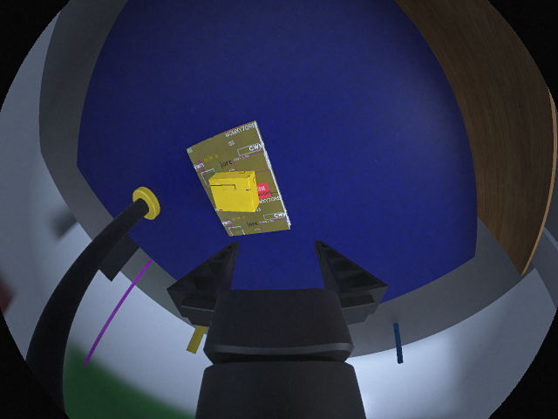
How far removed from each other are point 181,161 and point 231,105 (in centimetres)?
15.1

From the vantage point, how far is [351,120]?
0.228m

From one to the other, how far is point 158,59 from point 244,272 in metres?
0.530

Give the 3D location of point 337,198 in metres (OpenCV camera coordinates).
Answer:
(0.100, -0.018, 0.300)

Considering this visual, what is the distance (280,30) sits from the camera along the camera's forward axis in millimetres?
170

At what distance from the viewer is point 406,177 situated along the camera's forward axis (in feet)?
0.828

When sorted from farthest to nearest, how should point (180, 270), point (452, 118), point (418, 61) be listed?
point (180, 270) → point (452, 118) → point (418, 61)

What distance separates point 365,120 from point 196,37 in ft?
0.981

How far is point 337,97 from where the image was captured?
21.4 centimetres

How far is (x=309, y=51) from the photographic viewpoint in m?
0.183

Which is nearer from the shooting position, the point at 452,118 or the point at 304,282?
the point at 452,118

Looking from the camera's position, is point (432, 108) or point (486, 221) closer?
point (432, 108)

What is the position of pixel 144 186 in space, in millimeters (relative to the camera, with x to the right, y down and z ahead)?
(-335, -58, 370)

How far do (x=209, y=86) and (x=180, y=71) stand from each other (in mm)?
72

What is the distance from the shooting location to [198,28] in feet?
0.560

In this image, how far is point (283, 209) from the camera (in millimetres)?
324

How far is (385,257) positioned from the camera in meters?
0.352
